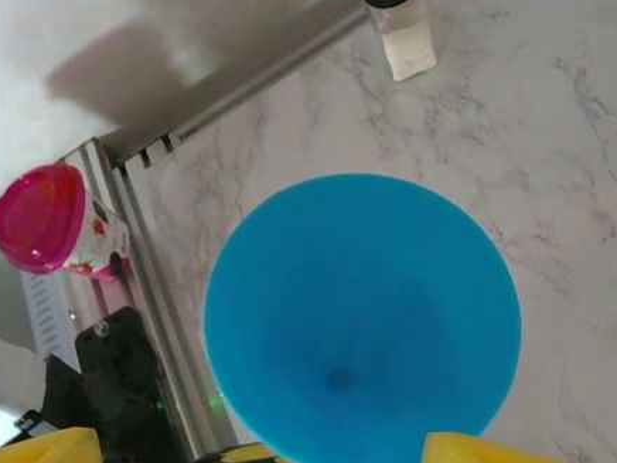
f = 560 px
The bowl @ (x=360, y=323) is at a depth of 147 millimeters.
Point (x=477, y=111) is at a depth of 479 millimeters.
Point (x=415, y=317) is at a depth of 146 millimeters.
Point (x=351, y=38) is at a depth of 547 millimeters.
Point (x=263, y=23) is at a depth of 594 millimeters.
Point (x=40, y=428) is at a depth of 326 millimeters.
